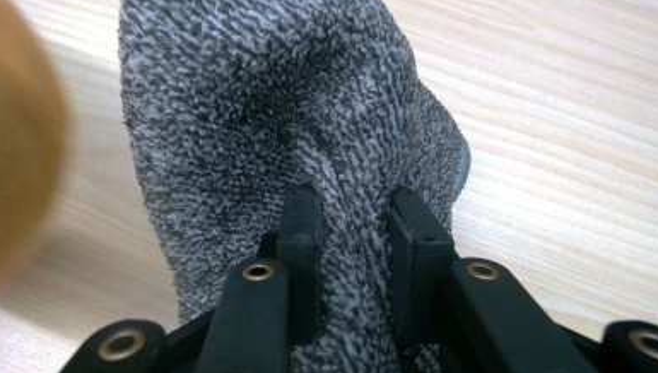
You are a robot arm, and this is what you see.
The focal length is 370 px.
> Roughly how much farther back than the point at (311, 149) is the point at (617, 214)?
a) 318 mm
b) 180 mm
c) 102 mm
c
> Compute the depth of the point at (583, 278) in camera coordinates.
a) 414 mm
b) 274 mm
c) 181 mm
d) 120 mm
c
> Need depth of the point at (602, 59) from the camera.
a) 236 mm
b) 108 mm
a
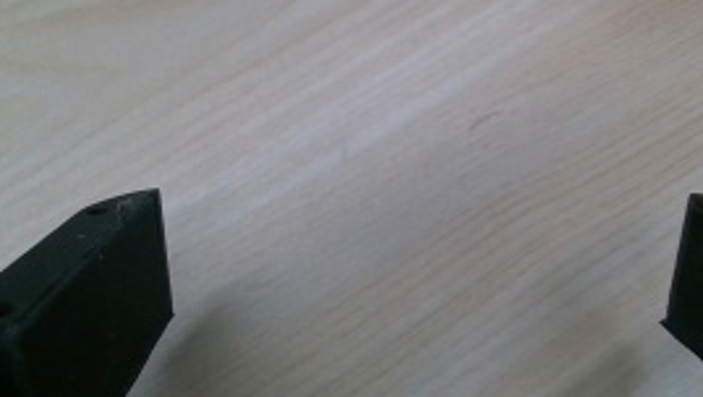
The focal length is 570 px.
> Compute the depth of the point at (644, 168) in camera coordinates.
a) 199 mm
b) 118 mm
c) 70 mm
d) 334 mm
b
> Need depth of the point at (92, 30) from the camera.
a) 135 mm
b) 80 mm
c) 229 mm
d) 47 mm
a
